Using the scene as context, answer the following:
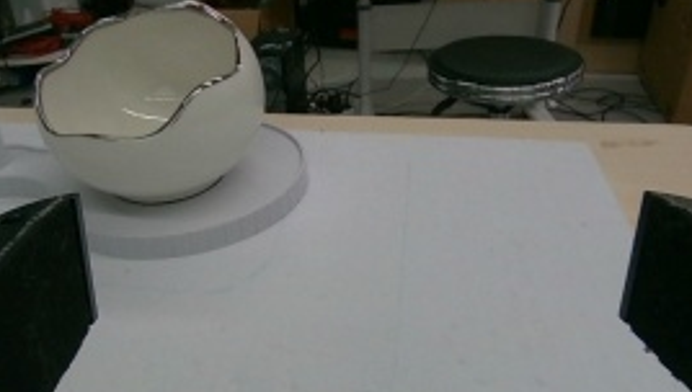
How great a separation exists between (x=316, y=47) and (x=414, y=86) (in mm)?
722

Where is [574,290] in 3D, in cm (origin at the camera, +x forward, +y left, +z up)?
(28.6, -11.1, -4.6)

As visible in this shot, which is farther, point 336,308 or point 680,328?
point 336,308

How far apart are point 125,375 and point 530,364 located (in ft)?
0.570

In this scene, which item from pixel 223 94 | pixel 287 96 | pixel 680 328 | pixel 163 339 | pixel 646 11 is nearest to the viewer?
pixel 680 328

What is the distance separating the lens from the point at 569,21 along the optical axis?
2334 millimetres

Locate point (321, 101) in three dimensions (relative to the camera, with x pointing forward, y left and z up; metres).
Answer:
(2.150, 0.098, 0.361)

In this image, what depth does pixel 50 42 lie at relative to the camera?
2753 mm

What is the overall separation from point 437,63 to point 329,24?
1.821 m

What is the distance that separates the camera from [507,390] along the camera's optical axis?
0.761 feet

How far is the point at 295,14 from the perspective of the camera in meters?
2.929

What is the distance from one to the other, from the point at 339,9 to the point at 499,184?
2641 mm

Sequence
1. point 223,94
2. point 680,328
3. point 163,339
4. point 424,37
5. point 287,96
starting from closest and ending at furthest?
point 680,328 < point 163,339 < point 223,94 < point 287,96 < point 424,37

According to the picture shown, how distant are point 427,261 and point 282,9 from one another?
2.740m

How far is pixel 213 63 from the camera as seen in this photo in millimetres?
359

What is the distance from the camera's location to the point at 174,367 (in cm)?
24.1

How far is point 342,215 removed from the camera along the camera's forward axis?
34.8 centimetres

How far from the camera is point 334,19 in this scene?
9.429ft

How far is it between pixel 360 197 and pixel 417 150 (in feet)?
0.261

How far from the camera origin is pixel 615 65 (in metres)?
2.396

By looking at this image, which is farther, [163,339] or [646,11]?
[646,11]

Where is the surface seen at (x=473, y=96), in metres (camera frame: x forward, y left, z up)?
(1.127, -0.248, 0.196)

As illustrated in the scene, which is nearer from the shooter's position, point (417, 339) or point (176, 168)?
point (417, 339)
